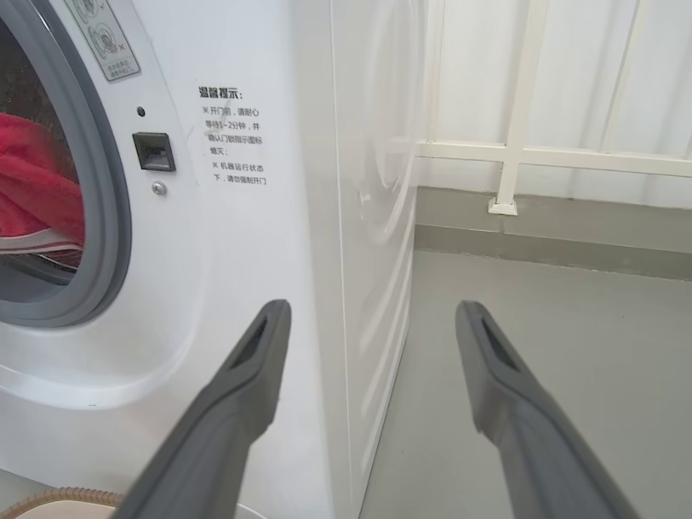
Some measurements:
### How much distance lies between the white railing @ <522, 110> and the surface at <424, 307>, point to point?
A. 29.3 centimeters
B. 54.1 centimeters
B.

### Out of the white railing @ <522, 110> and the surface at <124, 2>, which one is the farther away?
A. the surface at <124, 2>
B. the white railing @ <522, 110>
B.

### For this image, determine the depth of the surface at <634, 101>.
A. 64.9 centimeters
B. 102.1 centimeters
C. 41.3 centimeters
B.

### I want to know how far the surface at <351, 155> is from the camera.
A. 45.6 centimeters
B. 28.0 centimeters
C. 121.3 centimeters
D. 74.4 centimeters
B.

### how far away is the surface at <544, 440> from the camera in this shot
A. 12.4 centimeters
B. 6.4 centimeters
B.

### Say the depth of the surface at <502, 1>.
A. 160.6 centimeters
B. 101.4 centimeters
B.

